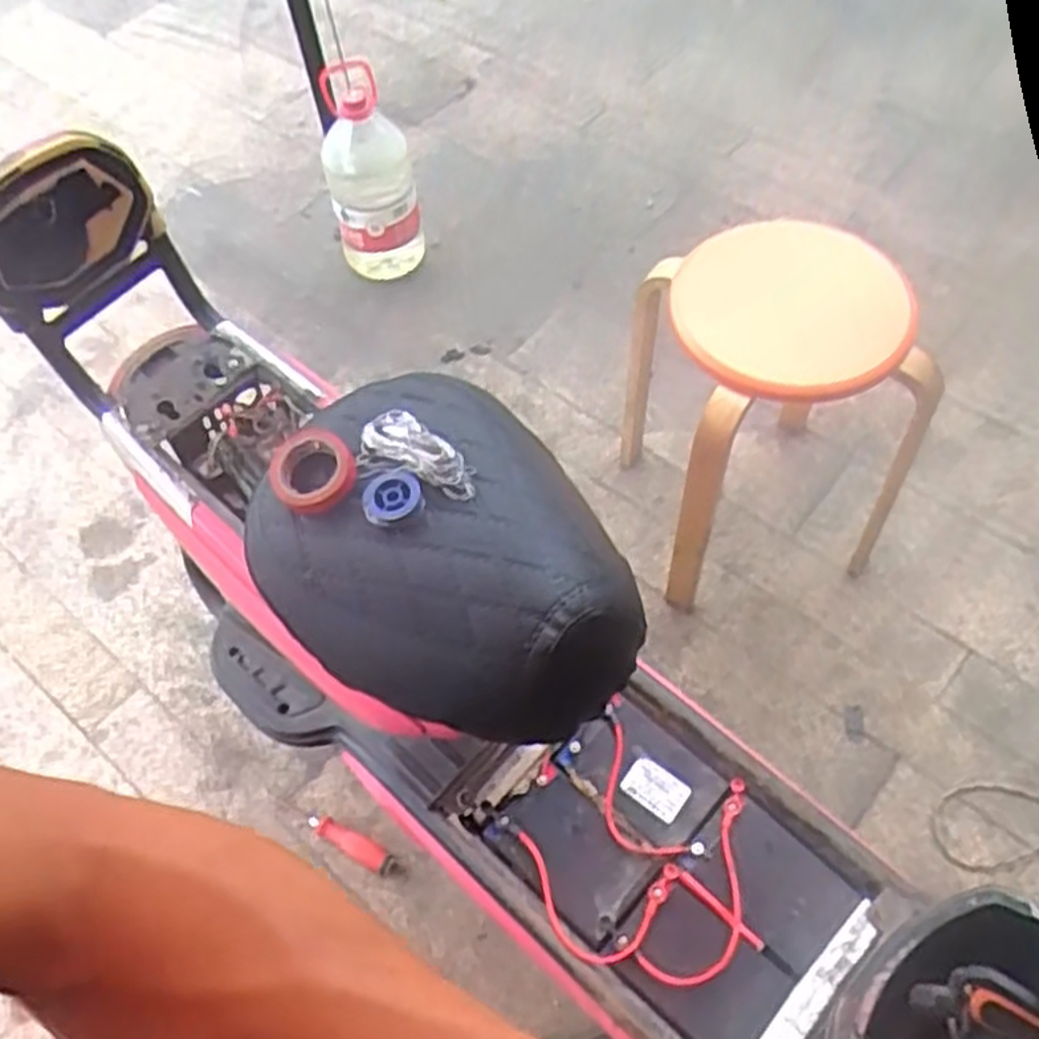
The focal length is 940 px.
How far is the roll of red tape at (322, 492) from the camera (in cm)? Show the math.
Edges: (267, 471), (356, 471)
Physical span ≈ 6.3 cm
Span in pixels = 356 - 267 = 89 px
Depth = focal length × physical span / span in pixels = 940 × 6.3 / 89 = 66.5 cm
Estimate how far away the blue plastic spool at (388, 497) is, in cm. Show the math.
Edges: (361, 497), (422, 497)
Physical span ≈ 4.2 cm
Span in pixels = 422 - 361 = 61 px
Depth = focal length × physical span / span in pixels = 940 × 4.2 / 61 = 64.7 cm
